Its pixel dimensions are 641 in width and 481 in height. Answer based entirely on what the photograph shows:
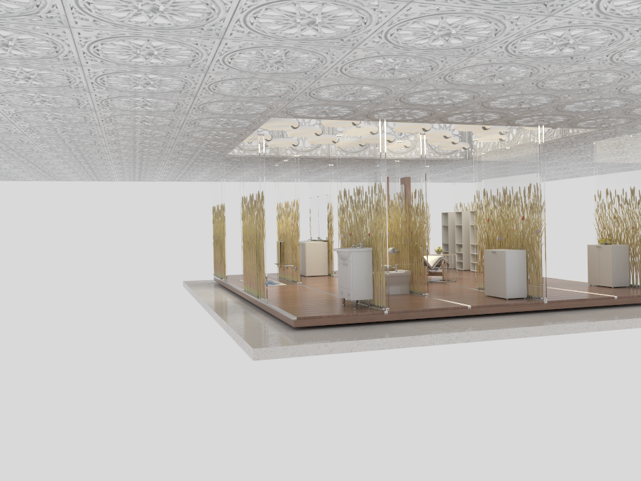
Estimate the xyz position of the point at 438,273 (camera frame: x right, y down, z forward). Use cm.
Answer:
(245, 68, 1269)

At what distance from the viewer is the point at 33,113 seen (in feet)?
28.0

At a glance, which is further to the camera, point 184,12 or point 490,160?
point 490,160

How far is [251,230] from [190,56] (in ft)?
15.1

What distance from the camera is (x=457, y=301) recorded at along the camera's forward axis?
9077mm

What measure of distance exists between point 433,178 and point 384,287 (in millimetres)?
13874

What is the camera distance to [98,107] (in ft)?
27.0

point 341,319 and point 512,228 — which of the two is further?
point 512,228

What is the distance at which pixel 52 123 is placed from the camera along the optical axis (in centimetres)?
937

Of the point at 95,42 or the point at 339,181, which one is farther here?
the point at 339,181

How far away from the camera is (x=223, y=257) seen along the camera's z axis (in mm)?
13740

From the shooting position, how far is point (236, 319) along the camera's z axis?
347 inches

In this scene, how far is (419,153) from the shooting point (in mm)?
9760

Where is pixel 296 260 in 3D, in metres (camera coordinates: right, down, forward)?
(-0.47, 0.41, 12.37)

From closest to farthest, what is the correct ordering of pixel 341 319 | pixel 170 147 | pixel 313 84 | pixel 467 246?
pixel 313 84
pixel 341 319
pixel 170 147
pixel 467 246

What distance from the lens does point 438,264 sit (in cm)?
1313

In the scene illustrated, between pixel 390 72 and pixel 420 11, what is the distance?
191cm

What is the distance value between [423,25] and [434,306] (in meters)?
4.42

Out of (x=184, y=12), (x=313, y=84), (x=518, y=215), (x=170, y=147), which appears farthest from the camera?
(x=170, y=147)

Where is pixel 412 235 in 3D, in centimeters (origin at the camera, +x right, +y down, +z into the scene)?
(151, -8, 1008)

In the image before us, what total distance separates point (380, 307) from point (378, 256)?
68cm

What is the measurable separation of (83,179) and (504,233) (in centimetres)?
1393

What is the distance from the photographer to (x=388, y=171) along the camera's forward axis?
10966 millimetres
